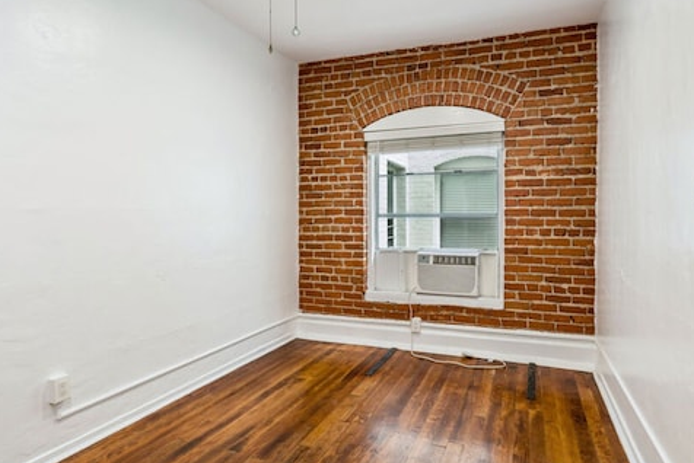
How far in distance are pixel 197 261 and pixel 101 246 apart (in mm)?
660

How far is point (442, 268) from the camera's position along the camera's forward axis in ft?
11.1

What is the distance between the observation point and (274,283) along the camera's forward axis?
3.61 m

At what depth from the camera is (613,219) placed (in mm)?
2292

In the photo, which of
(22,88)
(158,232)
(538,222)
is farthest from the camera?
(538,222)

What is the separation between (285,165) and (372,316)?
1.60 m

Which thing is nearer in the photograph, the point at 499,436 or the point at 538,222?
the point at 499,436

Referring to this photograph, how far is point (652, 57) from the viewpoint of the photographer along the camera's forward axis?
5.12 ft

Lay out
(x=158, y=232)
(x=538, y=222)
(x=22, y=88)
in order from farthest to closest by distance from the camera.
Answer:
(x=538, y=222) > (x=158, y=232) > (x=22, y=88)

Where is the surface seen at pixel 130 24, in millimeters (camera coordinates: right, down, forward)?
(-1197, -1166, 2379)

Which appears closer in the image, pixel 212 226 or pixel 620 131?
pixel 620 131

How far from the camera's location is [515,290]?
10.2 ft

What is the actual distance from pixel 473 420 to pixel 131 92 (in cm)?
269

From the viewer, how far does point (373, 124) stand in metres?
3.60

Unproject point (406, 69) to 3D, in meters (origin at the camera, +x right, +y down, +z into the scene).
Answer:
(0.54, -1.43, 3.46)

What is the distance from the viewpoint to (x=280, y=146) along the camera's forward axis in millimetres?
3658

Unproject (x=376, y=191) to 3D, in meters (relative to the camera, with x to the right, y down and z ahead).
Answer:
(0.30, -0.38, 3.75)

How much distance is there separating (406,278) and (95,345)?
232 cm

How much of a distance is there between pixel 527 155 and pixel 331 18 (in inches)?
71.6

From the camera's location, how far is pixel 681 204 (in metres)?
1.27

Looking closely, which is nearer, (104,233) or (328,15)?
(104,233)

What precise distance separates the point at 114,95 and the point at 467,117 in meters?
2.46

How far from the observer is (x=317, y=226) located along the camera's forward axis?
387cm
